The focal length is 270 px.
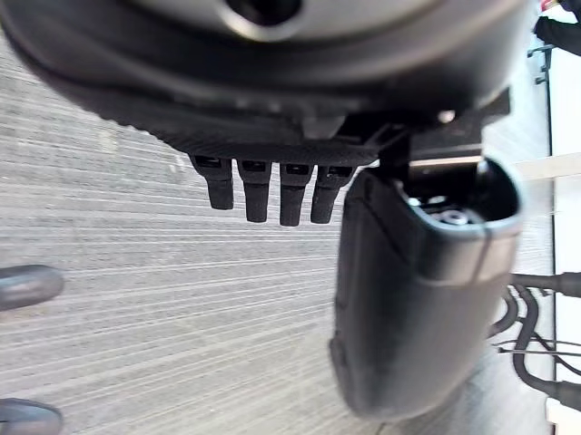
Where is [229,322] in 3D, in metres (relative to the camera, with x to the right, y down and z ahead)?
(-0.192, 0.243, 0.714)

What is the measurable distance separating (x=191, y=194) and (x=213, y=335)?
13.96 inches

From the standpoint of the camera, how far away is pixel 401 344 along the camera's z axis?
0.275 feet

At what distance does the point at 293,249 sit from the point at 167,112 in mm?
810

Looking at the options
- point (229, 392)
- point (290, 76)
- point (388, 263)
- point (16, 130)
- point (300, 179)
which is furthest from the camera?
point (229, 392)

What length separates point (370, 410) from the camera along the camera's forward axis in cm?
10.3

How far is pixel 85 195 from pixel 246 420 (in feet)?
2.181

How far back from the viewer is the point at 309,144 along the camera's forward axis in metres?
0.069

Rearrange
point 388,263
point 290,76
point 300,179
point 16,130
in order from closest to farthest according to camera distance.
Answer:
point 290,76
point 388,263
point 300,179
point 16,130

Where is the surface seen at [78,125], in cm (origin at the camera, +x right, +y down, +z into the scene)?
(-45.1, -20.7, 55.2)

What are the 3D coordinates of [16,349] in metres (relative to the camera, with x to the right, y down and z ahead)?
(-0.515, 0.217, 0.487)

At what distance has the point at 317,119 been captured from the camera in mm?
56

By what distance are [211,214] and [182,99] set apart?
67.9 cm

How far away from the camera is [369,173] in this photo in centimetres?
7.4

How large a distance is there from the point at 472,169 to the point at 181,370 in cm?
74.2

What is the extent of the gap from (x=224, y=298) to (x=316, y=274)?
1.057ft

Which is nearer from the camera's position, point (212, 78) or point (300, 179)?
point (212, 78)

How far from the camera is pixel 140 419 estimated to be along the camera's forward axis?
588 millimetres

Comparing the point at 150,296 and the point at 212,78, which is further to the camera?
the point at 150,296

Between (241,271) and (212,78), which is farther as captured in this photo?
(241,271)

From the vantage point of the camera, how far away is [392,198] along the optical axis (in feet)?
0.214

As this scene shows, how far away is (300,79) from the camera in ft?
0.158

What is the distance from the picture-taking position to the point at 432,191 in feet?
0.221
